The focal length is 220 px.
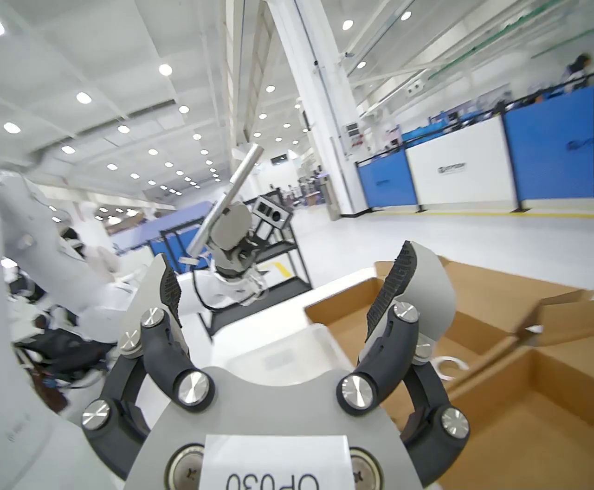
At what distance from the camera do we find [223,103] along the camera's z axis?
4804 mm

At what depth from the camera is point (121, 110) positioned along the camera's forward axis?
3780mm

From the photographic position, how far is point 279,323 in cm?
66.1

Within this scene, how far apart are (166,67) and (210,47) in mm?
766

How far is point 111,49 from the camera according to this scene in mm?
2780

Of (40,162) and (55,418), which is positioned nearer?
(55,418)

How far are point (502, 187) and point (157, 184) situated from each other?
20.981 ft

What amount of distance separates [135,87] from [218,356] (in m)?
4.594

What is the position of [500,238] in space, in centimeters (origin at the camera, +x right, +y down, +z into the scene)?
(179.2, 2.7, 179.1)

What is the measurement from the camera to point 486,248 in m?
1.748

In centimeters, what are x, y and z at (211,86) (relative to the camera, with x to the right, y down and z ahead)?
(-147.9, -284.7, 422.0)

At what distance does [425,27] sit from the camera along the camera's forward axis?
3.879m

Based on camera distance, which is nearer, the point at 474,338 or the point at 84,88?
the point at 474,338

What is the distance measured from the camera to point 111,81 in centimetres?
320.6

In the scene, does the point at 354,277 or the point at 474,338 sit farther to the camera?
the point at 354,277

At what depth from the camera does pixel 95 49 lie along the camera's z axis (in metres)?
2.665

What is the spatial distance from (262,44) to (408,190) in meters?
3.151
